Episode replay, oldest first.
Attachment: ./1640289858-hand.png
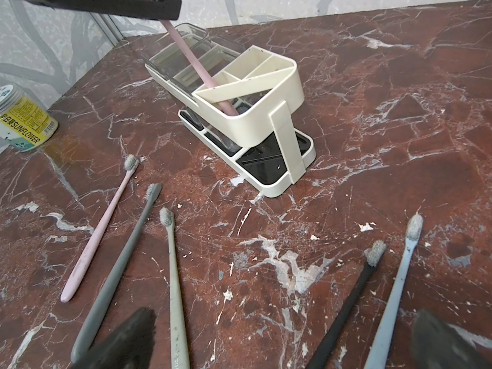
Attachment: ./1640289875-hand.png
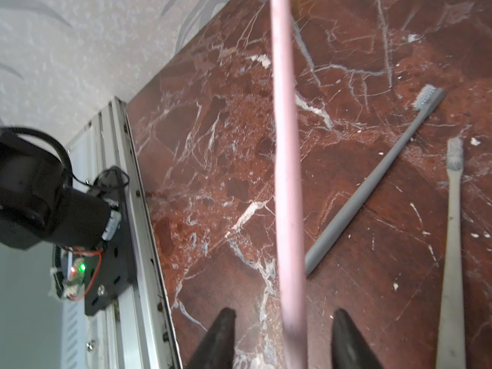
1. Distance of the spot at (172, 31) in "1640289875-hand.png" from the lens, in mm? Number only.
551
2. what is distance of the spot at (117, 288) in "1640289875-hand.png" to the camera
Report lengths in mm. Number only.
313
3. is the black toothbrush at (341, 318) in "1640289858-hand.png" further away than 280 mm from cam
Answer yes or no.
No
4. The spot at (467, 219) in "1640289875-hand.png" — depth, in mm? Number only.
155
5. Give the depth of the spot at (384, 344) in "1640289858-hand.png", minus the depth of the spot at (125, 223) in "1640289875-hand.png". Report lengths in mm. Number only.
-182
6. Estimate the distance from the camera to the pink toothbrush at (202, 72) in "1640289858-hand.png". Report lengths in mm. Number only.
239
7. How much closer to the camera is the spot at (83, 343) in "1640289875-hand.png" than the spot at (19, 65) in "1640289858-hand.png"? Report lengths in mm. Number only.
321
